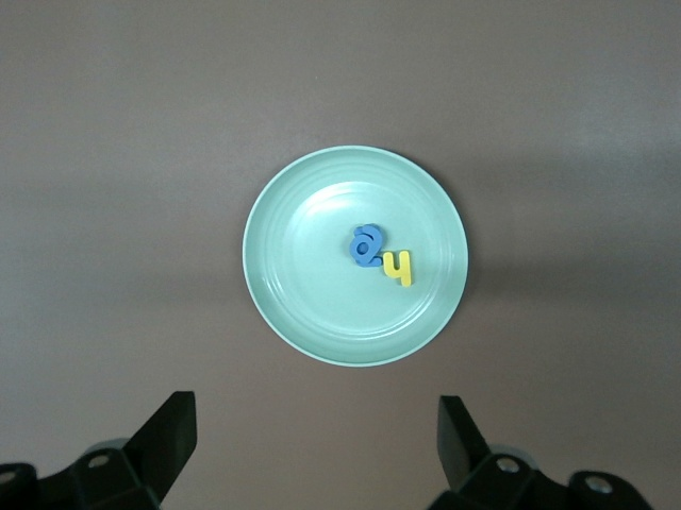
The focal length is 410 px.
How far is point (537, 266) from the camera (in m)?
0.365
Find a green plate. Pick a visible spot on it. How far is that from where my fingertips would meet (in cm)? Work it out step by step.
Where the fingertips would meet: pixel (317, 415), depth ≈ 16.4 cm
Green plate: pixel (351, 316), depth ≈ 39.2 cm
Ahead = object depth - fingertip depth = 39.2 - 16.4 = 22.8 cm
Right of the fingertips ≈ 1.8 cm
Down from the fingertips ≈ -0.8 cm
Total distance = sqrt(ahead^2 + right^2 + down^2) = sqrt(22.8^2 + 1.8^2 + (-0.8)^2) = 22.9 cm
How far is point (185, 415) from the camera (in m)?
0.143
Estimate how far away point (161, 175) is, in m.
0.399
